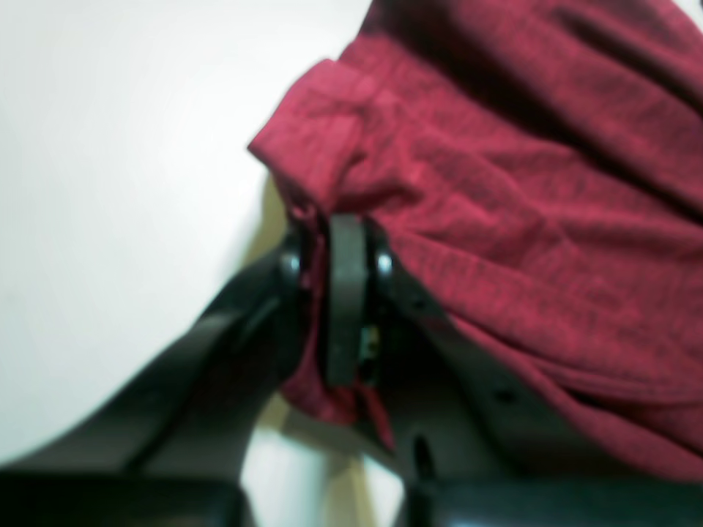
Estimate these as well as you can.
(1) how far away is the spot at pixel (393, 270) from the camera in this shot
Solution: 4 inches
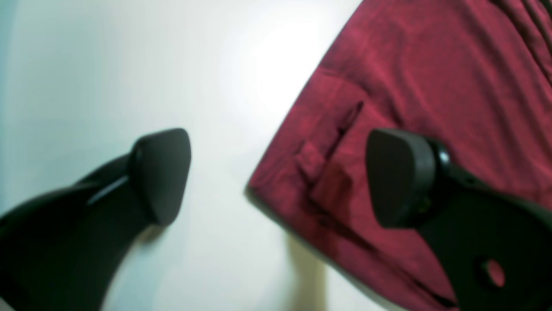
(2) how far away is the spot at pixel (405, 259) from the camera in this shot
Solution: 6 inches
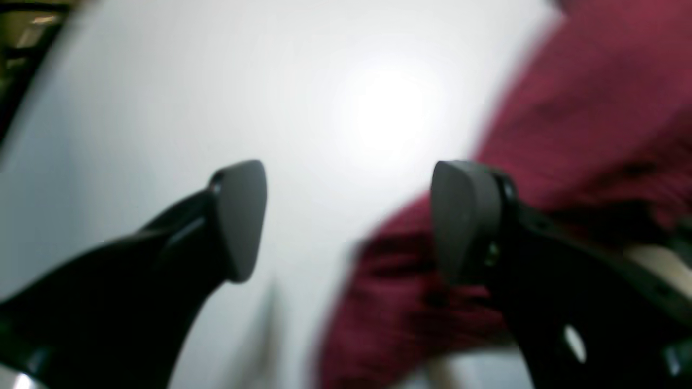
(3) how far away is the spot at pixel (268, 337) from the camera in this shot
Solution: 6 inches
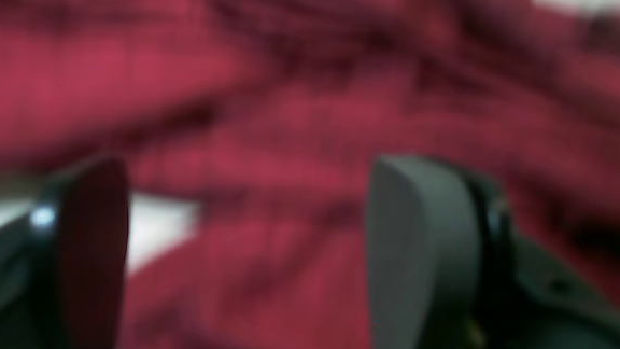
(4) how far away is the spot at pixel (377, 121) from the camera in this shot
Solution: 10 inches
